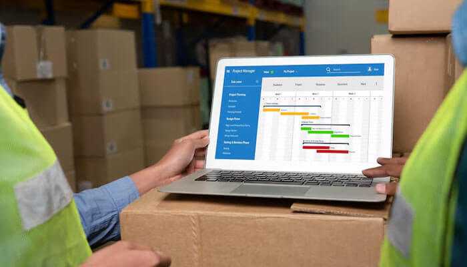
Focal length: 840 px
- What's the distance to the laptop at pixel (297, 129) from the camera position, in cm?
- about 145.4 centimetres
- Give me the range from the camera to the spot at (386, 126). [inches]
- about 55.6 inches
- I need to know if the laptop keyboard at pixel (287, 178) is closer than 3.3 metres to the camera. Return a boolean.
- true
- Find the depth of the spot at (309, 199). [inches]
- about 49.0 inches
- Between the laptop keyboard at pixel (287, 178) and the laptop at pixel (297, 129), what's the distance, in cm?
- about 11.3 centimetres
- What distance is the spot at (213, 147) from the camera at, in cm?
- about 149.3 centimetres
